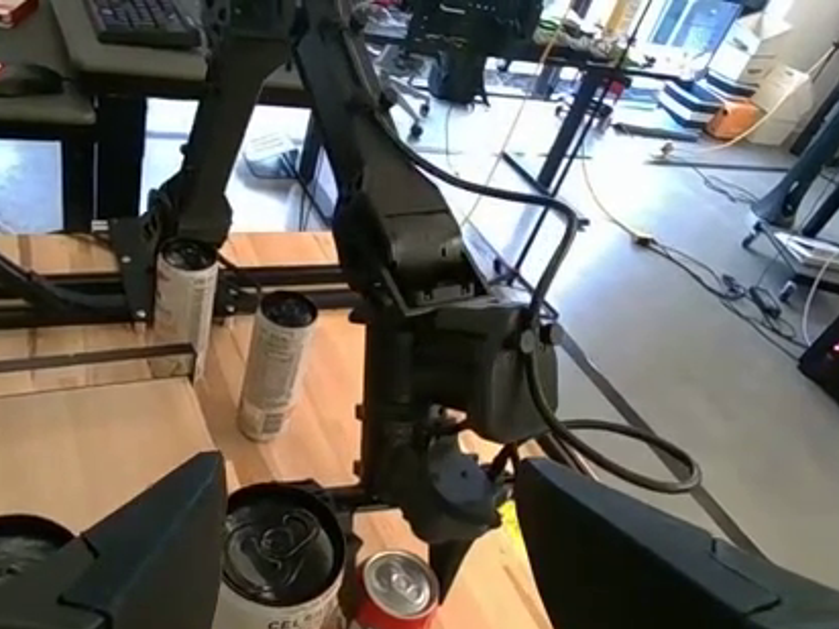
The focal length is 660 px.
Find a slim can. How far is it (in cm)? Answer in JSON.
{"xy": [286, 308], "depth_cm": 61.2}
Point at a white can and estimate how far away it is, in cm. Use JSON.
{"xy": [186, 261], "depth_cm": 63.3}
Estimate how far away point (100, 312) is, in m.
0.758
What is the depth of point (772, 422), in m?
2.495
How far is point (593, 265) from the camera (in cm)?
311.9
